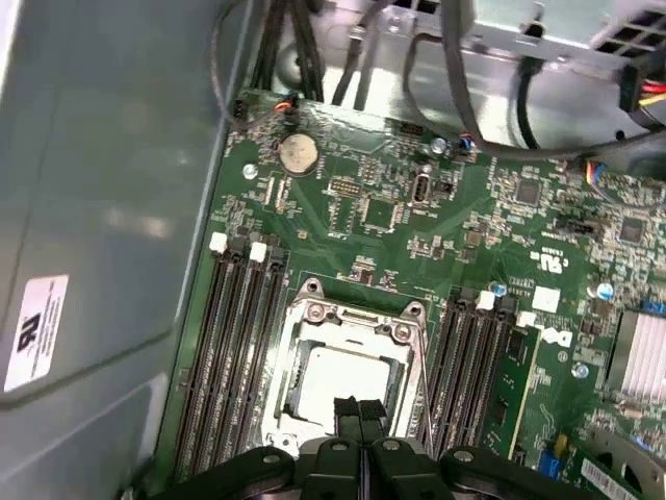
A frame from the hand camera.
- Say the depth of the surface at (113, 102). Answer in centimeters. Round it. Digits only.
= 12
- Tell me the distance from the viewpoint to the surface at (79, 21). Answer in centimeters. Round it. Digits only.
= 10
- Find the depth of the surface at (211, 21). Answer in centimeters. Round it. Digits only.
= 18
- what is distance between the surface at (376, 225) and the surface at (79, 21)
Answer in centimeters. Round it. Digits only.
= 15
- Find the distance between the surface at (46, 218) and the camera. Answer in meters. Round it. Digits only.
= 0.10
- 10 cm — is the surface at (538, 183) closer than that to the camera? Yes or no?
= no
